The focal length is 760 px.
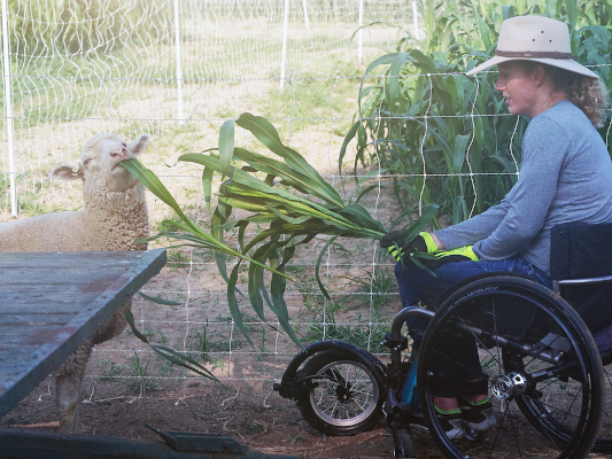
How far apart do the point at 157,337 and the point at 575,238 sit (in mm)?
2722

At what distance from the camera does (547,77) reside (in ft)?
8.41

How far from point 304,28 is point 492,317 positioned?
1250 centimetres

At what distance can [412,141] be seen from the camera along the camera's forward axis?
198 inches

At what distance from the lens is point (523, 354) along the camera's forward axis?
7.86 ft

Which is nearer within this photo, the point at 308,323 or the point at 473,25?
the point at 308,323

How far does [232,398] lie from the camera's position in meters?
3.55

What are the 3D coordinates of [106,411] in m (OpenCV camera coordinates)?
(-0.90, 0.82, 3.44)

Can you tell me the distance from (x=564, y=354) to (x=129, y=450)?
1.40 m

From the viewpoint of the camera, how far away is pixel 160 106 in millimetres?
9083

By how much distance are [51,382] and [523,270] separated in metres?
2.45

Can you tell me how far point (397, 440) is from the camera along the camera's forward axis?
2715 mm

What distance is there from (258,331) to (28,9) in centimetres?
935

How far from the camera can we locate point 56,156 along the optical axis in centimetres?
758

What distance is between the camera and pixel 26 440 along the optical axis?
2.44 m

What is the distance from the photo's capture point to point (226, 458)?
2387 millimetres

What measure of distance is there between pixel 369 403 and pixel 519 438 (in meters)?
0.65

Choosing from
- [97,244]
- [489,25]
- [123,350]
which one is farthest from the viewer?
[489,25]

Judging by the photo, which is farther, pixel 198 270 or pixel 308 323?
pixel 198 270

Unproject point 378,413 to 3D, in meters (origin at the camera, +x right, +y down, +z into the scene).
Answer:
(0.29, 0.74, 3.03)

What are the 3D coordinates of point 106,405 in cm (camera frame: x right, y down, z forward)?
(-91, 81, 351)

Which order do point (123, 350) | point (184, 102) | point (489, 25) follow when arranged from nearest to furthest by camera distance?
point (123, 350) → point (489, 25) → point (184, 102)
